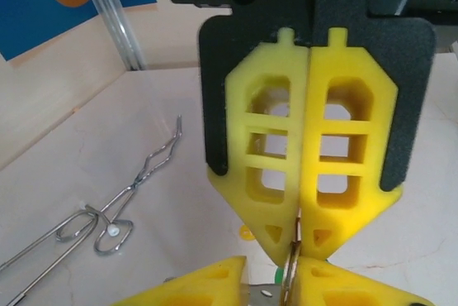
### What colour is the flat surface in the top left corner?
It is mostly blue.

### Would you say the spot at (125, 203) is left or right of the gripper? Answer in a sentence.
Aligning the TCP with the spot at (125, 203) requires a shift to the left.

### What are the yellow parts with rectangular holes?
They are the fingers of a gripper.

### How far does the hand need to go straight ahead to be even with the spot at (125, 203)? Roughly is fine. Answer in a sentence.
The approach-axis offset between the TCP and the spot at (125, 203) is 0.26 m.

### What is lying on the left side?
It is a pair of metal tongs.

